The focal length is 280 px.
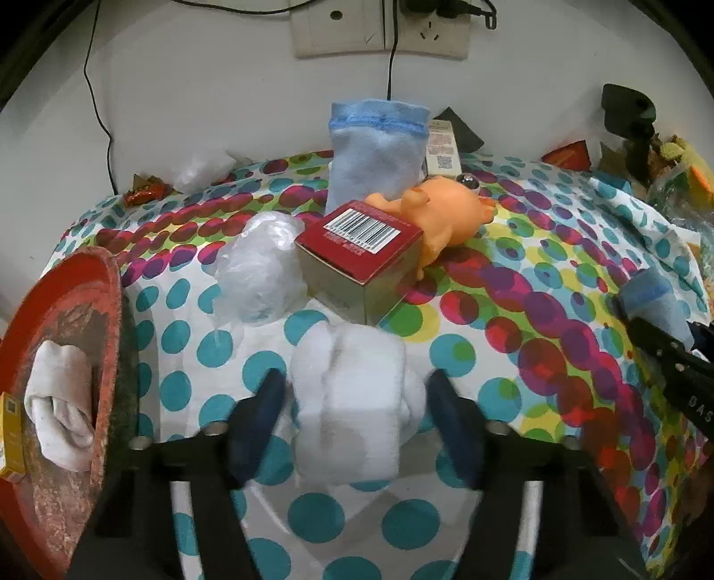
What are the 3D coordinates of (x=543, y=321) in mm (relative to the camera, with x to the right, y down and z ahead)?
(114, 11, 139)

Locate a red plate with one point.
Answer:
(72,313)

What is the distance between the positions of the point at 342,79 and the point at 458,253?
20.7 cm

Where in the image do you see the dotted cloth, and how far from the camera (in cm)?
(514, 313), 14.3 cm

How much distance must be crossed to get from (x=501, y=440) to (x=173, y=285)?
0.21 meters

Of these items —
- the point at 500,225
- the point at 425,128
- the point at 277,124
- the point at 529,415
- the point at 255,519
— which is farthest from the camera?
the point at 277,124

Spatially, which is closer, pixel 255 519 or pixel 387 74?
pixel 255 519

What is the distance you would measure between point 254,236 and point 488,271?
0.14 metres

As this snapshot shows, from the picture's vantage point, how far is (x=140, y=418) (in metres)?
0.11

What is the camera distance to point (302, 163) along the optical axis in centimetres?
25.7

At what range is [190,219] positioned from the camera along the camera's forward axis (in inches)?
8.67

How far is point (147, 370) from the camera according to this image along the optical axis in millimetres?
131

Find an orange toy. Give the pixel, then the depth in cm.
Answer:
(447,213), 14.0 cm

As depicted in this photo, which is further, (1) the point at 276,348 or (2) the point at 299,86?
(2) the point at 299,86

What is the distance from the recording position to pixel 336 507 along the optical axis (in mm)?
93

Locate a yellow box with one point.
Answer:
(9, 437)

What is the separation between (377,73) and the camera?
0.658ft

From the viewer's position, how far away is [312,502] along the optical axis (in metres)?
0.09

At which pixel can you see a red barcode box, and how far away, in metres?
(362, 262), 0.112 metres

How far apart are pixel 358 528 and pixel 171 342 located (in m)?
0.15

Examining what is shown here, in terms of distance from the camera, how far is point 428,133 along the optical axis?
0.459ft

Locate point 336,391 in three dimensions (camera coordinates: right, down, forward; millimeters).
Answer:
(-6, 27, 81)

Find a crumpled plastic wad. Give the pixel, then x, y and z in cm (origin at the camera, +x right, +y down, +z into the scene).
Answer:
(258, 272), at (-4.9, -1.5, 13.2)
